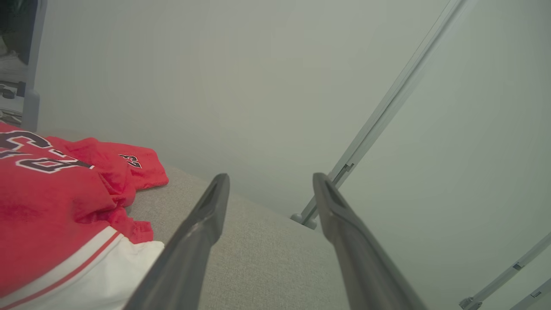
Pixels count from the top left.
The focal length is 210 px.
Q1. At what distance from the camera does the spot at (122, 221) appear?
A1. I'd say 221 millimeters.

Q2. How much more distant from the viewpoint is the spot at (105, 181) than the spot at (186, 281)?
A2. 160 millimeters more distance.

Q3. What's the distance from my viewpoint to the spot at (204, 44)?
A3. 566 millimeters, roughly.

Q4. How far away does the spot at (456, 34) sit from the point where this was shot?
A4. It's roughly 579 millimeters from the lens.

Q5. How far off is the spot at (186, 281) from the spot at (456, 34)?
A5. Close to 861 millimeters.

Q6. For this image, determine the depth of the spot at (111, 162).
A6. Around 260 millimeters.

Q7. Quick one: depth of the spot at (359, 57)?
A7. It's roughly 592 millimeters from the lens.

